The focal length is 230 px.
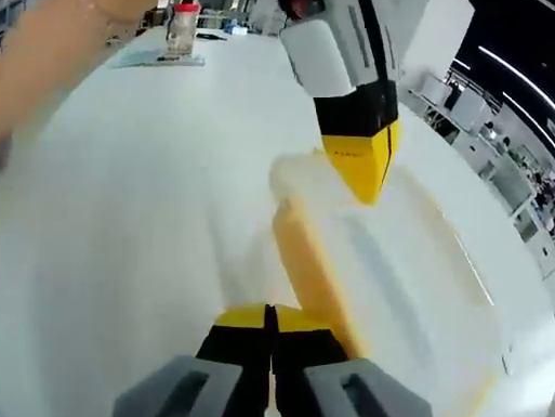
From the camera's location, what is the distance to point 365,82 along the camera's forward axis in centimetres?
7.2

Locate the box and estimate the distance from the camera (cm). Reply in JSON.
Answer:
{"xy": [401, 266], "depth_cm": 21.3}

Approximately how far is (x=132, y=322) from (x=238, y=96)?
1.239 feet

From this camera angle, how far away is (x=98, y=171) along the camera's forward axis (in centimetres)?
18.3

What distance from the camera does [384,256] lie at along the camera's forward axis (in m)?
0.216

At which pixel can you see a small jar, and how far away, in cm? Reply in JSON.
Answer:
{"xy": [181, 26], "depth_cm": 42.5}

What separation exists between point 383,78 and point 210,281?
16.5cm

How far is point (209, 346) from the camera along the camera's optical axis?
0.066 meters

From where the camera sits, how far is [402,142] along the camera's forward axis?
47.2 centimetres

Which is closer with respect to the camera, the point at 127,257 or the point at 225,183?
the point at 127,257

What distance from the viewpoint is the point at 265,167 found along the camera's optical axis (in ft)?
0.838

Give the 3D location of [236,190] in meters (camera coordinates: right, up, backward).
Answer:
(-0.040, 0.018, -0.220)

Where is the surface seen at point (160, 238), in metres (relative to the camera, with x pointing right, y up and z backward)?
(-0.092, -0.024, -0.163)

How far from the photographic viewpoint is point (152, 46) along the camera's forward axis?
0.559m

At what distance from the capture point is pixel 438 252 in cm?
24.7

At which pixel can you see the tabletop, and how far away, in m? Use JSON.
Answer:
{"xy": [109, 212], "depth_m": 0.160}

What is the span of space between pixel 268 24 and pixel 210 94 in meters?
6.380

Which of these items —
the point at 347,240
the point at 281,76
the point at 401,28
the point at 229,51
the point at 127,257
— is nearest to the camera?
the point at 127,257

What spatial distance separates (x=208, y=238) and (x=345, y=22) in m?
0.169

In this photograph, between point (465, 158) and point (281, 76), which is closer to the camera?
point (281, 76)
